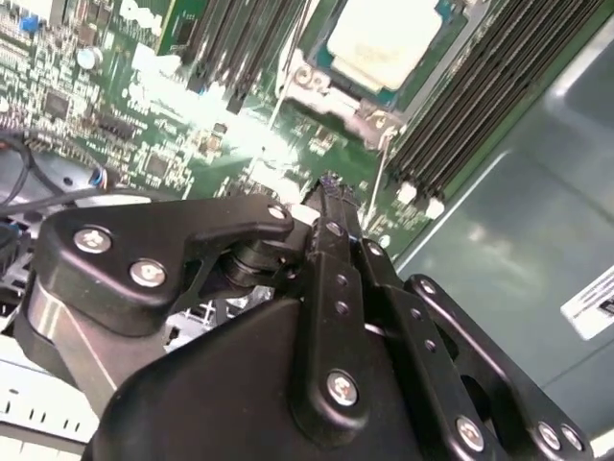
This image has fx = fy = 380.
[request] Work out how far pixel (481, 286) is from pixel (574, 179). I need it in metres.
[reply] 0.06 metres
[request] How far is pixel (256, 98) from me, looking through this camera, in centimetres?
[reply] 20 centimetres
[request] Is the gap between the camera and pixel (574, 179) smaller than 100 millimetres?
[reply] no
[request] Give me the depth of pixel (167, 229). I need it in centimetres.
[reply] 8 centimetres
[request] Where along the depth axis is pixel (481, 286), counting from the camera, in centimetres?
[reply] 18 centimetres
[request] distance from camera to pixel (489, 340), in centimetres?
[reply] 11 centimetres
